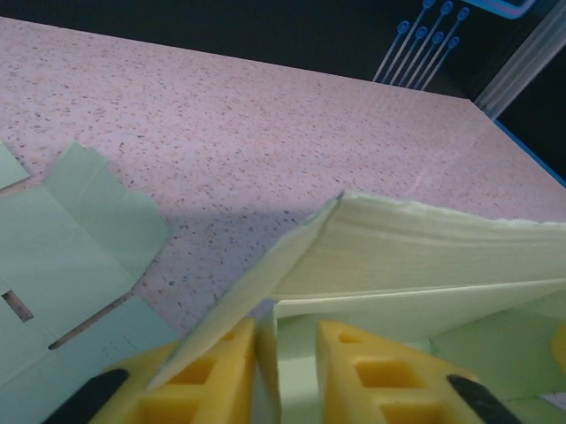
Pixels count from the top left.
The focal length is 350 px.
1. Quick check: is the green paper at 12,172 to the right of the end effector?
no
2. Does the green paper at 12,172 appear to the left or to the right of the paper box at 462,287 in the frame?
left
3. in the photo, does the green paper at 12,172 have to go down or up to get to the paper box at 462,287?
down
